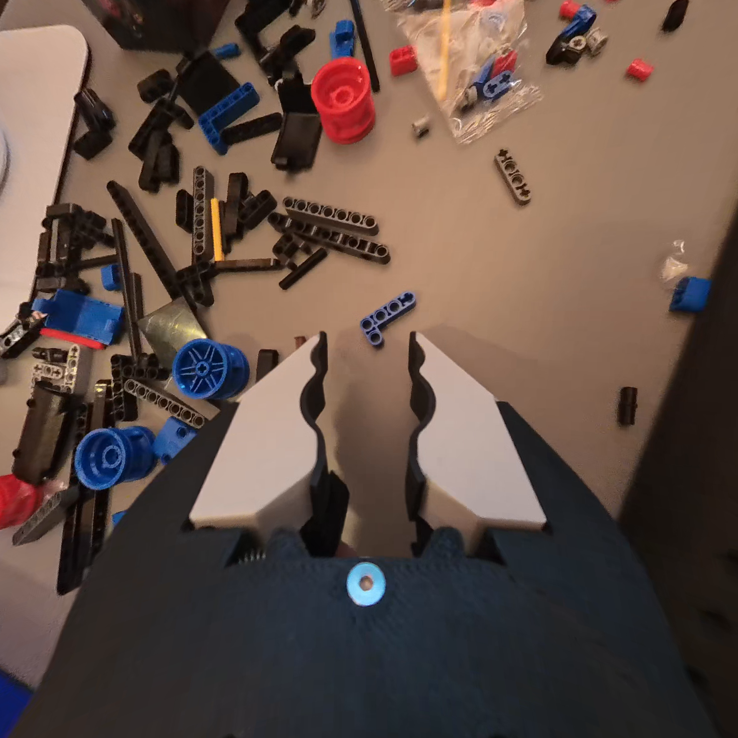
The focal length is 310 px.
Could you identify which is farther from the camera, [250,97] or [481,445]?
[250,97]

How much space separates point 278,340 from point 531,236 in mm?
139

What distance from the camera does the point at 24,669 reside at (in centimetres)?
17.3

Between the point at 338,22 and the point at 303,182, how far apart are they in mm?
92

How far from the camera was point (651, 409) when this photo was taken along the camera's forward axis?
0.439ft

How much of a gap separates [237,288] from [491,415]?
0.503ft

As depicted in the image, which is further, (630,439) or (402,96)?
(402,96)

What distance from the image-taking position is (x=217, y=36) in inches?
7.81

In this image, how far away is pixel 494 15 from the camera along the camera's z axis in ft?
0.500

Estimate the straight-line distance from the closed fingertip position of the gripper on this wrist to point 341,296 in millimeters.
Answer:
31

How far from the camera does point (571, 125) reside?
6.02 inches

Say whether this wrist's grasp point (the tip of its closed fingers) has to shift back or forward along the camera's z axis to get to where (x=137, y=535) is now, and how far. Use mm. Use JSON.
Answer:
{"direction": "back", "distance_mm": 92}

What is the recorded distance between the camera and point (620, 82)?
0.150 m

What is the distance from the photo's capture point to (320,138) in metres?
0.178

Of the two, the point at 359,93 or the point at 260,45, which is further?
the point at 260,45

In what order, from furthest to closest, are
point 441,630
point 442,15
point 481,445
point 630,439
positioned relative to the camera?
point 442,15 > point 630,439 > point 481,445 > point 441,630

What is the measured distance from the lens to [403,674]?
0.040 m

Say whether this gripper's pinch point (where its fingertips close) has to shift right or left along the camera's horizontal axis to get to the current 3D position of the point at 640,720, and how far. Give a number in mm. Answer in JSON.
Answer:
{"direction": "right", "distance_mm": 32}

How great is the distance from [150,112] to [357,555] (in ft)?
0.932

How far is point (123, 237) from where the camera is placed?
0.637ft

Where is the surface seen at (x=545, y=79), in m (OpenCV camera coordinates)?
(0.090, -0.147, 0.157)

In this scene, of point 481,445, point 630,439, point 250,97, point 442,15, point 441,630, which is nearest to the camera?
point 441,630

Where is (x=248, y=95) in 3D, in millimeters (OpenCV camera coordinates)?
(-70, -160, 181)

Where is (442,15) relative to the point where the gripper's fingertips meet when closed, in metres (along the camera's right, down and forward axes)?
(0.038, -0.166, 0.007)

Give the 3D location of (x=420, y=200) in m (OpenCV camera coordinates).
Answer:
(0.027, -0.089, 0.163)

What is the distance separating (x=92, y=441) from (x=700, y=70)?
1.143 ft

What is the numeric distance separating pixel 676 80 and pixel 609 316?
0.385ft
